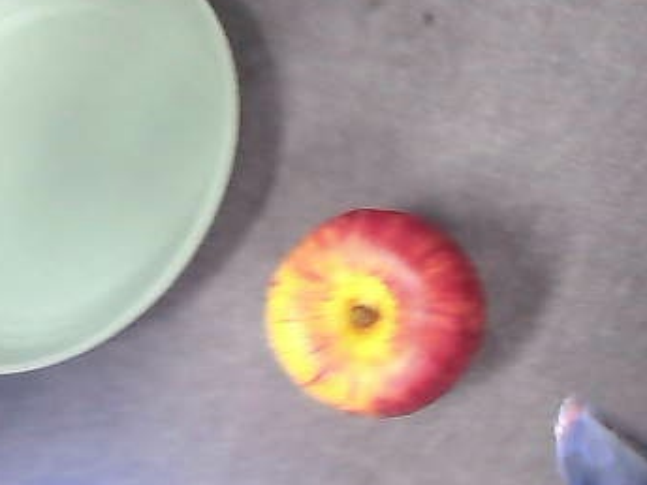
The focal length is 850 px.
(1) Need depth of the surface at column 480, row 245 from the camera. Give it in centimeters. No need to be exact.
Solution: 32cm.
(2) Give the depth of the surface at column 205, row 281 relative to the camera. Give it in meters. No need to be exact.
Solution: 0.35m.
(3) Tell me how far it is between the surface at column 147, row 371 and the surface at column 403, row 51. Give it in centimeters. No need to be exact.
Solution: 17cm.
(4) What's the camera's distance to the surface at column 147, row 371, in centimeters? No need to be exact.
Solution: 35cm.
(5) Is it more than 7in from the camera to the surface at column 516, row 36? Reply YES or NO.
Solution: YES.
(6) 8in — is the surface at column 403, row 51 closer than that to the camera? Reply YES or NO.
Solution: NO.
